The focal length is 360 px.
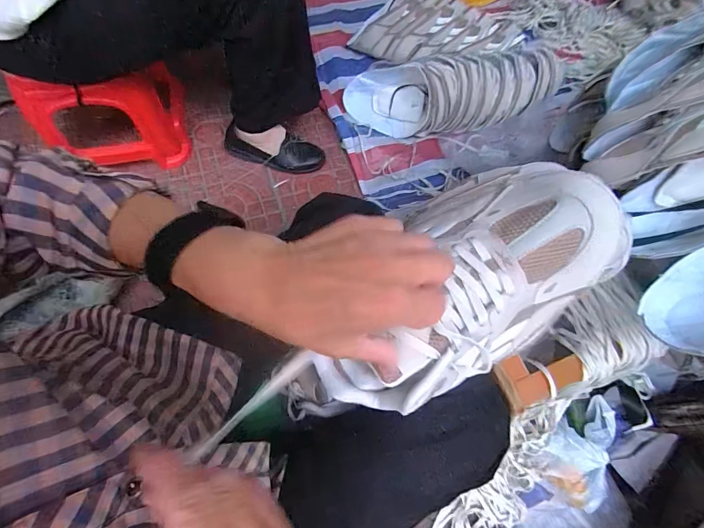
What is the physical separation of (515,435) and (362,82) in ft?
2.991

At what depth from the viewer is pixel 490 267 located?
0.287 metres

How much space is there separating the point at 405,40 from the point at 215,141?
604mm

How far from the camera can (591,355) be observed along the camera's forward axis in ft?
1.627

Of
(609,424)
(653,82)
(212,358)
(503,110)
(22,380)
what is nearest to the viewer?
(22,380)

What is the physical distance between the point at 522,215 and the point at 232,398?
30.9 cm

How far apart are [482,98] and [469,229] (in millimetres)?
767

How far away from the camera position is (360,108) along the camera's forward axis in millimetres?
1023

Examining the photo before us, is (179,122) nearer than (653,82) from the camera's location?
No

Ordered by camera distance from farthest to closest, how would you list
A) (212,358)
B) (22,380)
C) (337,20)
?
(337,20) > (212,358) > (22,380)

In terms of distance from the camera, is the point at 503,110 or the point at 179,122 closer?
the point at 179,122

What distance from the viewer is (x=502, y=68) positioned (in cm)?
89.4

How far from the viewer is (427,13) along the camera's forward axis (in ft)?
3.227

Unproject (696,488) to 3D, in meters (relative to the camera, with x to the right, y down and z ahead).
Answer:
(0.680, 0.444, 0.717)

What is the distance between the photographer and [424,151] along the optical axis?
3.287 feet

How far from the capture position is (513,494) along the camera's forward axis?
686 millimetres

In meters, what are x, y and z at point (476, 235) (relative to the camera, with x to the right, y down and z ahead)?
(0.103, -0.023, 0.300)

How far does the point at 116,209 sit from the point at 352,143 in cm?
83.5

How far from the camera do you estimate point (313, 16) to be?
3.875 ft

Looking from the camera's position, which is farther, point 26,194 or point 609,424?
point 609,424

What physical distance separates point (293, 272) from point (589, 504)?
2.642 feet

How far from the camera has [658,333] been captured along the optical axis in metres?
0.419

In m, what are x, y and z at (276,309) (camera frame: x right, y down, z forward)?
(-0.041, 0.025, 0.197)
